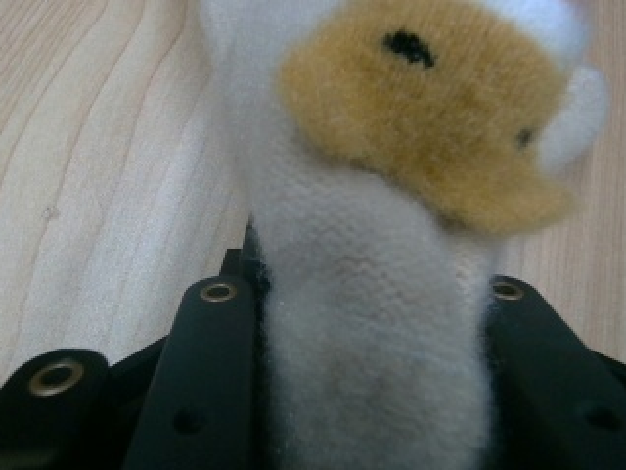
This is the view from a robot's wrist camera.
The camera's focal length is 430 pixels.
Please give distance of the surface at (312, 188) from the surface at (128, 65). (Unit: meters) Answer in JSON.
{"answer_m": 0.095}

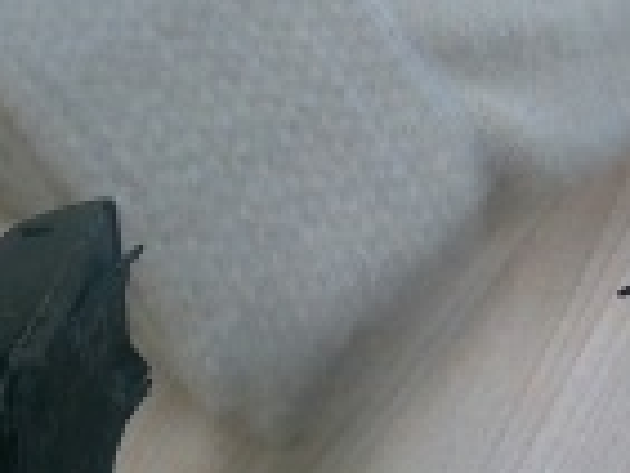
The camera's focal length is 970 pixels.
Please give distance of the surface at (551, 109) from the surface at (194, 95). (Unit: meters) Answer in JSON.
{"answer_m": 0.054}

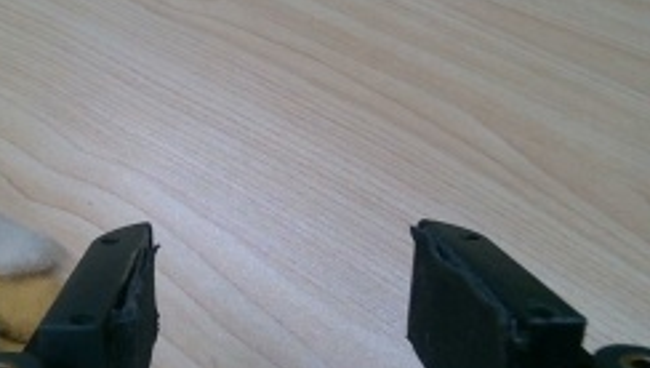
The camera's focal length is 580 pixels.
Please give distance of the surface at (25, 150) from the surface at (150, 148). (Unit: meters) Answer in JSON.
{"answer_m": 0.049}

